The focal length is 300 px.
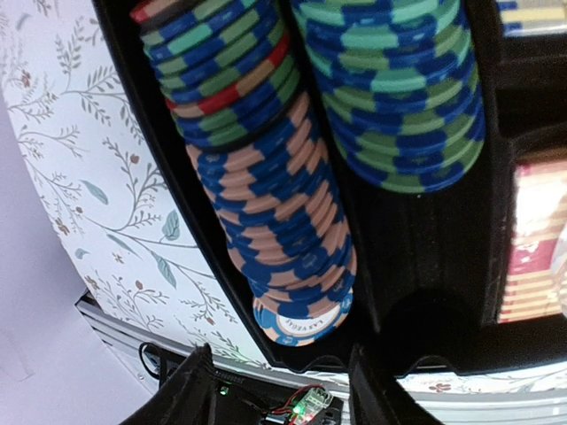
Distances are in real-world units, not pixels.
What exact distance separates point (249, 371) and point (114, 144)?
19.4 centimetres

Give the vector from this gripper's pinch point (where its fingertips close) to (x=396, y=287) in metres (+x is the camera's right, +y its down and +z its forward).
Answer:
(0.046, -0.020, 0.018)

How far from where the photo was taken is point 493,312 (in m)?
0.091

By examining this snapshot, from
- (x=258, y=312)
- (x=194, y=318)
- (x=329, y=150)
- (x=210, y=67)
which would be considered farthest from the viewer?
(x=194, y=318)

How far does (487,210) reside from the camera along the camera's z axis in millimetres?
77

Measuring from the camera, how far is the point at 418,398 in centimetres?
17.4

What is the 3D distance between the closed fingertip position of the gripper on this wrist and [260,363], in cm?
13.0

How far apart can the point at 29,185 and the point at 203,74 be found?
0.286m

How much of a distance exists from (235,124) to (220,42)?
19 mm

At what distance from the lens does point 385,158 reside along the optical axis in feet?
0.208

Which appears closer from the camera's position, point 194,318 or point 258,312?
point 258,312

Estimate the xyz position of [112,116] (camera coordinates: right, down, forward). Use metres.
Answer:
(-0.083, -0.045, 0.130)

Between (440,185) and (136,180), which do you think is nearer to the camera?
(440,185)

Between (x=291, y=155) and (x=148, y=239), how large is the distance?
0.429 feet

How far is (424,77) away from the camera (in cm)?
5.1

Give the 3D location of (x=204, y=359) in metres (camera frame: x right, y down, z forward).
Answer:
(-0.024, 0.047, 0.083)

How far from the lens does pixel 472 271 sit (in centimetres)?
9.1

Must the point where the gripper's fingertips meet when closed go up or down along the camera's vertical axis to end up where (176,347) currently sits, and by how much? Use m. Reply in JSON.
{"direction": "down", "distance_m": 0.075}

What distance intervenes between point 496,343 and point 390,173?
0.088 m

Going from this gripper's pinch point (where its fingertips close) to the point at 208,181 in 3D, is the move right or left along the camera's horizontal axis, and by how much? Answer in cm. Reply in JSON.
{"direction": "left", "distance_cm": 2.0}

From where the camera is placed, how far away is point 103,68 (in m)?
0.117

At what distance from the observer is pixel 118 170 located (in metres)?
0.148

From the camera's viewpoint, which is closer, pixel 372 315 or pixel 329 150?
pixel 329 150

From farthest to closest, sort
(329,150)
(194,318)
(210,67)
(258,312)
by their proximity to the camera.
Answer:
(194,318), (258,312), (329,150), (210,67)

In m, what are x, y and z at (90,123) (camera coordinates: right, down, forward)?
(-0.103, -0.046, 0.137)

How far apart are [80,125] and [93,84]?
0.030 metres

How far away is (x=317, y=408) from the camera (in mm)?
205
